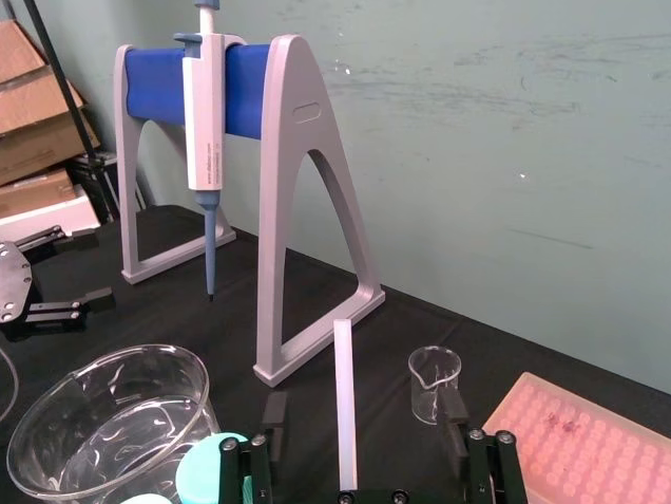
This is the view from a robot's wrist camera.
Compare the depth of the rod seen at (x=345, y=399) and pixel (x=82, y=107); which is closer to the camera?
The rod seen at (x=345, y=399)
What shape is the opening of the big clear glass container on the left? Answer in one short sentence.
Its opening is round.
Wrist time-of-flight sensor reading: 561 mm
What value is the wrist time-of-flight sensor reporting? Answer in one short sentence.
The wrist time-of-flight sensor reports 561 mm.
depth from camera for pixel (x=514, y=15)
Approx. 51.2 cm
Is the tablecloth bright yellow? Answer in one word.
No
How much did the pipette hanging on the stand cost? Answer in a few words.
Can't tell from the photo.
